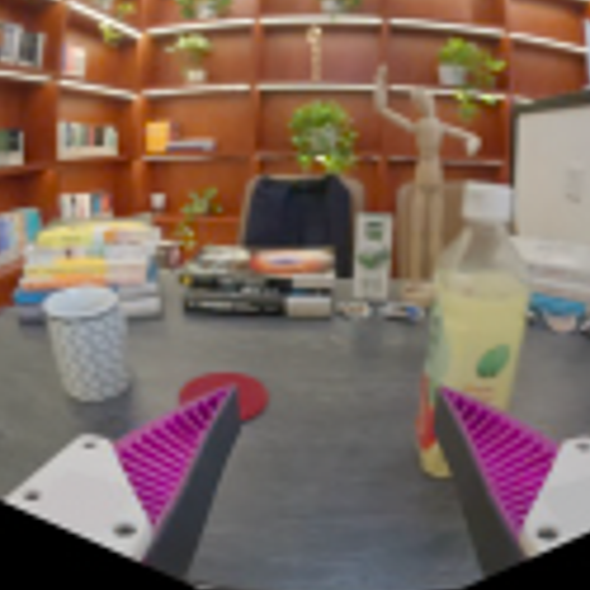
Between the table at (323, 516) and the point at (30, 68), the nearer to the camera turns out to be the table at (323, 516).
Between the pale green cup at (479, 332) and the white ribbed cup at (92, 342), the one more in the foreground is the pale green cup.
The actual distance between the table at (323, 516) and the point at (30, 68) is close to 193 centimetres.
Looking through the camera, the point at (507, 309) is about 22 centimetres away.
